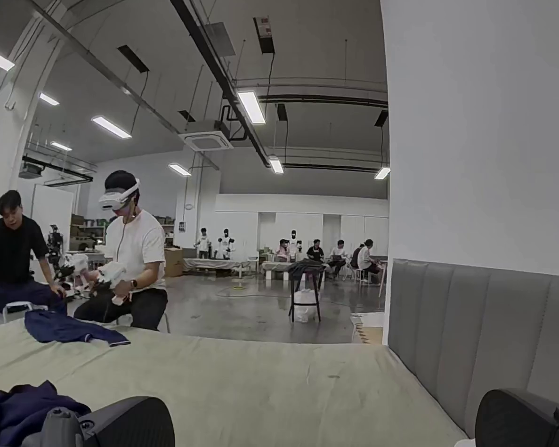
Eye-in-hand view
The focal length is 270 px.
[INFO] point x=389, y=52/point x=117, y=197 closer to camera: Point x=117, y=197.
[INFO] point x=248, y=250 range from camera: 27.8 feet.
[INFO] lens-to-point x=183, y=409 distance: 1.7 feet.
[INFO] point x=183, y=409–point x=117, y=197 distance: 3.8 feet.
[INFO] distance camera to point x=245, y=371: 2.5 feet.
